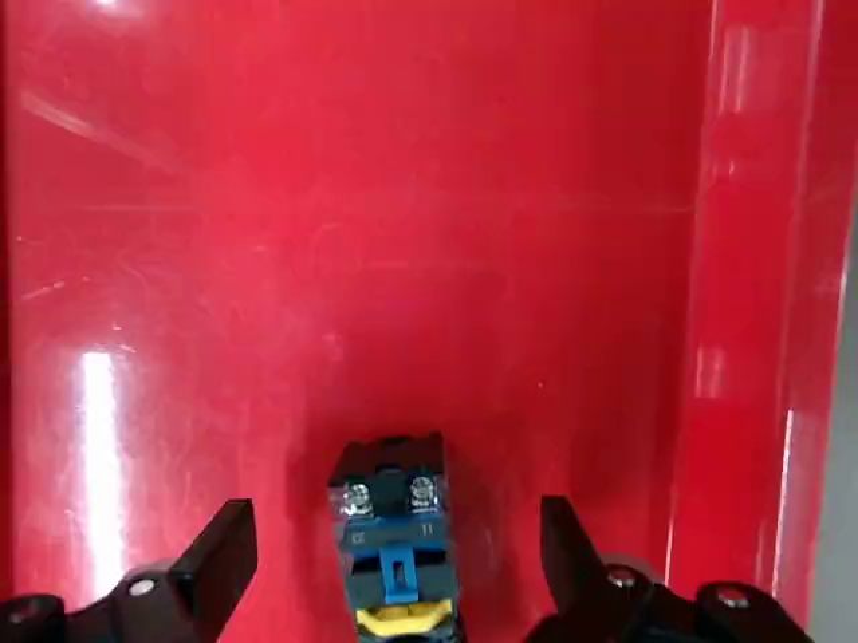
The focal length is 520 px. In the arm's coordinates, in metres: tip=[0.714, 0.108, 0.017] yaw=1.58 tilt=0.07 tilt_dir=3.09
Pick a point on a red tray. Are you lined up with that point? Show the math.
Red tray: pixel (404, 201)
Going straight down, the gripper lands at: (402, 505)
Gap right in the picture ≈ 0.001 m
Gap up in the picture ≈ 0.092 m
Picture right, in the arm's axes = (cos(yaw), sin(yaw)) = (cos(1.58), sin(1.58)) = (-0.009, 1.000)
Picture up, in the arm's axes = (-sin(yaw), cos(yaw)) = (-1.000, -0.009)
Move = gap right × picture right + gap up × picture up = 0.001 × (-0.009, 1.000) + 0.092 × (-1.000, -0.009) = (-0.092, 0.000) m
New position = tip + move = (0.714, 0.108) + (-0.092, 0.000) = (0.622, 0.108) m
Length of the move = √((-0.092)² + 0.000²) = 0.092 m
Lined up (within 0.02 m)? 0.092 ≥ 0.02, so no
